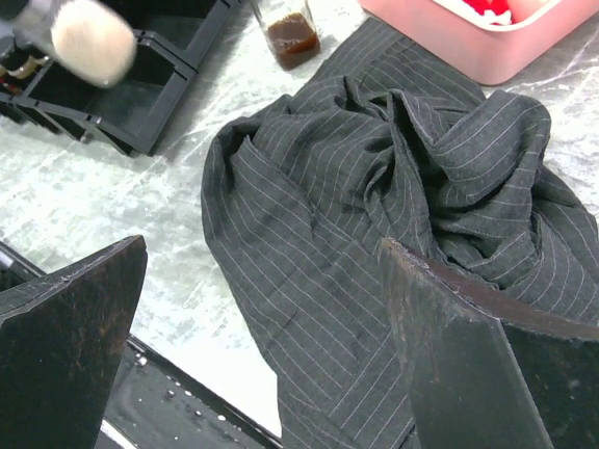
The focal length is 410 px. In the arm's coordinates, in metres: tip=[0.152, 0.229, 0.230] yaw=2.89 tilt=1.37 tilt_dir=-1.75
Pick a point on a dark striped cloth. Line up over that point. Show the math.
Dark striped cloth: pixel (371, 190)
Where the gripper would land: (352, 331)
Error right in the picture: about 0.028 m
Error up in the picture: about 0.107 m
Picture right, in the arm's axes = (cos(yaw), sin(yaw)) = (cos(2.89), sin(2.89)) = (-0.969, 0.249)
Picture up, in the arm's axes = (-sin(yaw), cos(yaw)) = (-0.249, -0.969)
Move = error right * picture right + error up * picture up = 0.028 * (-0.969, 0.249) + 0.107 * (-0.249, -0.969) = (-0.054, -0.097) m
Goal = tip + move = (0.152, 0.229) + (-0.054, -0.097) = (0.098, 0.132) m
Distance to move = sqrt((-0.054)^2 + (-0.097)^2) = 0.111 m
Already lined up (within 0.02 m)? 0.111 >= 0.02, so no
